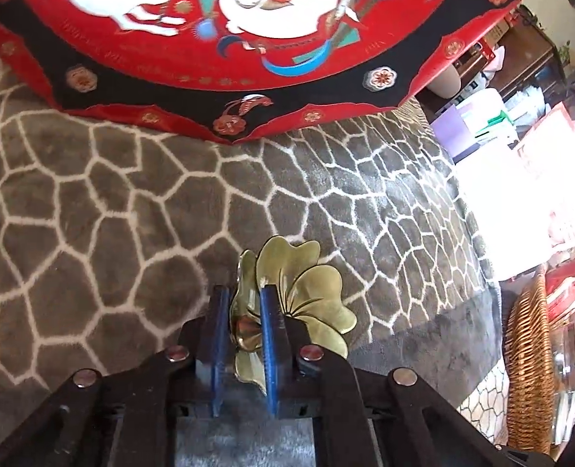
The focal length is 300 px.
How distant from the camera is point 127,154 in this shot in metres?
0.135

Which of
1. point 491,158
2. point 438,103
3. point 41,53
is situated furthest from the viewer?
point 438,103

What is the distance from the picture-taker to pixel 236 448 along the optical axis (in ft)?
0.361

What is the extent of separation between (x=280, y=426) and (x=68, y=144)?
17.5cm

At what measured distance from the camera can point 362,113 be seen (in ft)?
0.519

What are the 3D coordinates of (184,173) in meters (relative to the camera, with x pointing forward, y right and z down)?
(0.150, -0.054, -0.031)

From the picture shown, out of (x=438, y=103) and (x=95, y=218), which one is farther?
(x=438, y=103)

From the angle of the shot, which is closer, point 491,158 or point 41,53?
point 41,53

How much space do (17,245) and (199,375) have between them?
0.097m

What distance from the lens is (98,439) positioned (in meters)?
0.049

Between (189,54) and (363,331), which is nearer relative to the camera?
(189,54)

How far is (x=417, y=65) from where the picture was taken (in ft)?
0.409

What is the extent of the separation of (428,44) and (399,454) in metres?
0.156

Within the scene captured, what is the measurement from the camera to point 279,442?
0.121 meters

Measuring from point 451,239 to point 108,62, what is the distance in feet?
1.087

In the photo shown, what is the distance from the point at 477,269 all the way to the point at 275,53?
0.334 m

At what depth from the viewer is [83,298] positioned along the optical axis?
3.96 inches

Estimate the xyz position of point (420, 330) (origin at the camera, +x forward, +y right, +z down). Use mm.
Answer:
(208, 104, 74)

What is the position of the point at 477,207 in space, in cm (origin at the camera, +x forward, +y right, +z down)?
(33.2, 24.7, -2.9)

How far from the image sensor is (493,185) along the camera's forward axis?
0.315 meters

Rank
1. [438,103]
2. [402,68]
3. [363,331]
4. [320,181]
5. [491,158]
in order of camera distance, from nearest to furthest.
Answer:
[402,68] → [363,331] → [320,181] → [491,158] → [438,103]

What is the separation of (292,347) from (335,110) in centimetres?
12.3

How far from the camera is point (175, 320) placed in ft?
0.393
